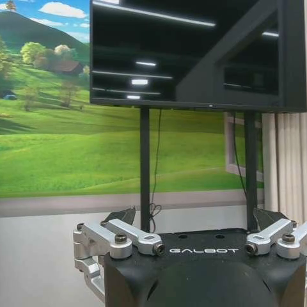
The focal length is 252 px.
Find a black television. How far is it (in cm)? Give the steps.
Location: (192, 51)
Opposite edges: (90, 56), (304, 56)
Apparent size = 304 − 90 = 214 px
Real size ≈ 94.2 cm
Depth = focal length × real size ÷ apparent size = 252 × 94.2 ÷ 214 = 110.9 cm
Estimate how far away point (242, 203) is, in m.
1.316
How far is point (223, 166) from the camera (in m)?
1.304
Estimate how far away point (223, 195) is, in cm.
129.7
